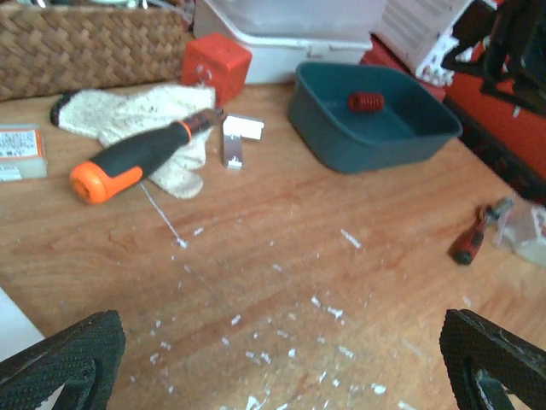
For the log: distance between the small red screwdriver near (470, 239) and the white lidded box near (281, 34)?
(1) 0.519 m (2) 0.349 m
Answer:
2
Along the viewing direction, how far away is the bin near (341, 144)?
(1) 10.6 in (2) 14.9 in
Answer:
2
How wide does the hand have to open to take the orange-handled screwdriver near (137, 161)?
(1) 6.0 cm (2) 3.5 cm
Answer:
2
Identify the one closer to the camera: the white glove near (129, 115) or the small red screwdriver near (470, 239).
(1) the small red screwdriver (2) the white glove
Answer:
2
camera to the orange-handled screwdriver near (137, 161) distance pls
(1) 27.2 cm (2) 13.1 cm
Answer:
1
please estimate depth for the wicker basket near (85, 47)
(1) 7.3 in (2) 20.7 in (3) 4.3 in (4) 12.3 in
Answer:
4
